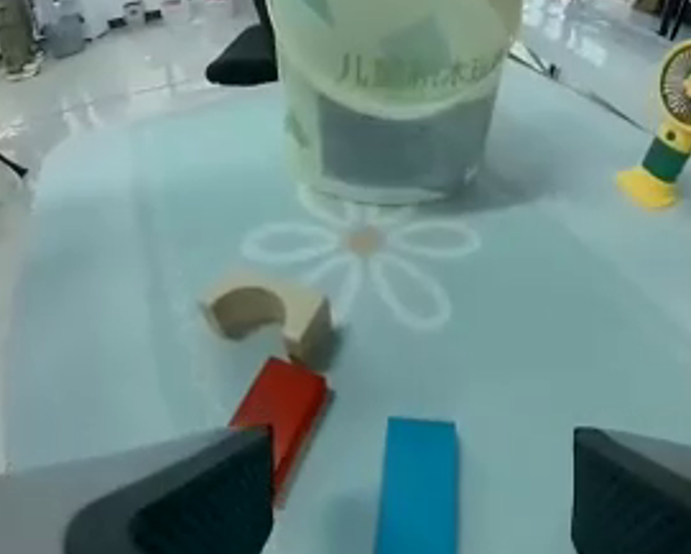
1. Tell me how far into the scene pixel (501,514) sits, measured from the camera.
5.7 inches
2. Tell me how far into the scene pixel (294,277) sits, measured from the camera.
9.5 inches
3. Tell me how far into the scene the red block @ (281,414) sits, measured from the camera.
6.7 inches
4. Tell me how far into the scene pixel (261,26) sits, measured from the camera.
49.4 inches
